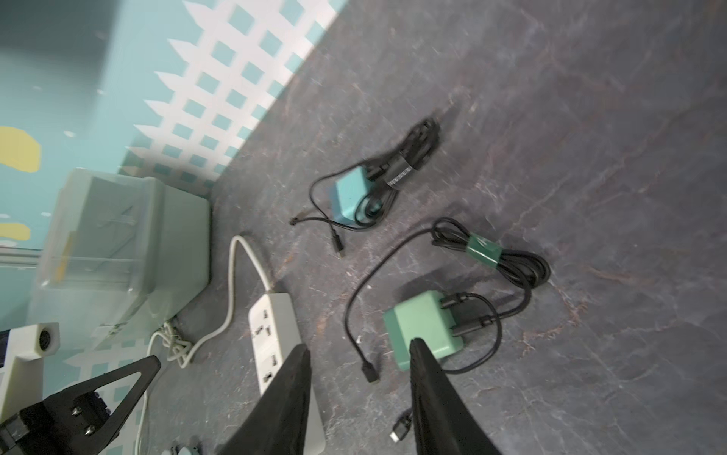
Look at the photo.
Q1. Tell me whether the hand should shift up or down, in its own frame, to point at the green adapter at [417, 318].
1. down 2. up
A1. 1

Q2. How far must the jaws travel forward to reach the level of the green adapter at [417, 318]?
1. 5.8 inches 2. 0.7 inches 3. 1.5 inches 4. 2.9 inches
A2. 4

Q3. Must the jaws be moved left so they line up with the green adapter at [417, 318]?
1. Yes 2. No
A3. 2

